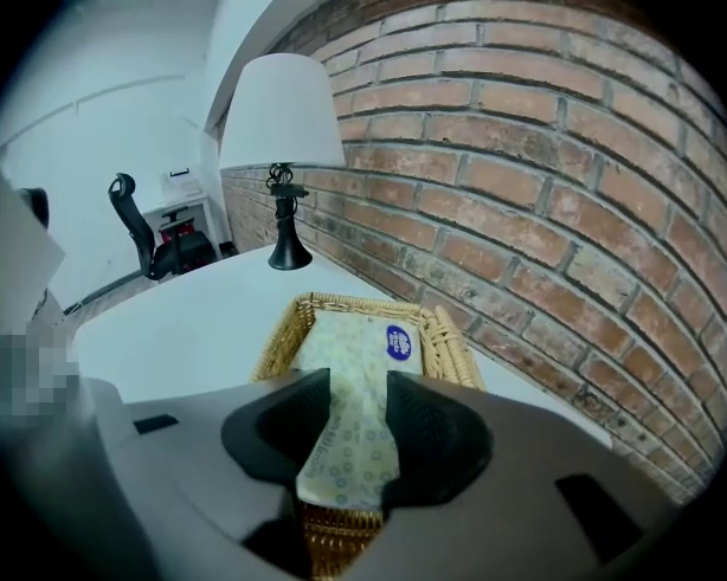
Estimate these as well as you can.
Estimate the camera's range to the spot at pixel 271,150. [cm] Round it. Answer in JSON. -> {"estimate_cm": 17}
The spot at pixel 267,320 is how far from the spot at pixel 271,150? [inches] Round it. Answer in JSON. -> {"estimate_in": 9}
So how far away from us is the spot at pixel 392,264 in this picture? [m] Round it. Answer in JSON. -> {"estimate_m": 0.38}
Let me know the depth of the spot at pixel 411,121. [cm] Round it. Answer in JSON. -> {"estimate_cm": 22}
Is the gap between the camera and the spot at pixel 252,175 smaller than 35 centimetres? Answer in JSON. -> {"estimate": false}
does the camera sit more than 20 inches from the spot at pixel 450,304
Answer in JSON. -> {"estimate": false}
